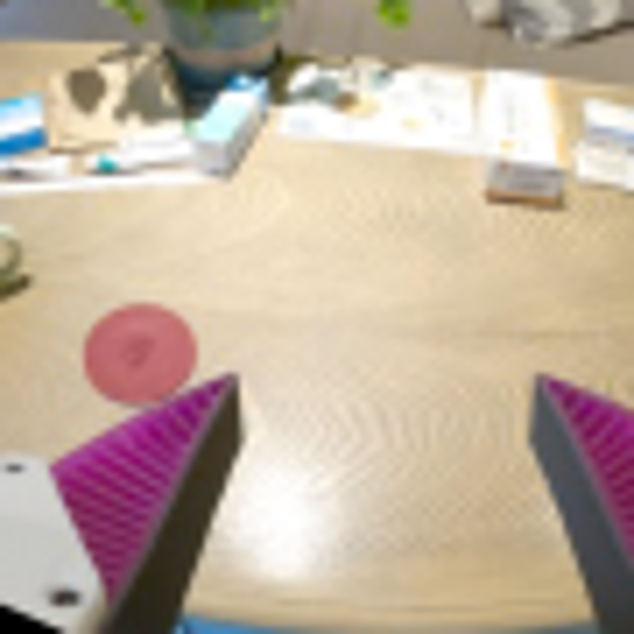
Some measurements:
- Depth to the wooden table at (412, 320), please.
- 19.1 in
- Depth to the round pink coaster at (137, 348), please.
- 18.3 in
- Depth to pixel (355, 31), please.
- 45.1 in
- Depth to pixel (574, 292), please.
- 19.7 in
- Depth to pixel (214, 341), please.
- 18.6 in
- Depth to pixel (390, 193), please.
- 22.5 in
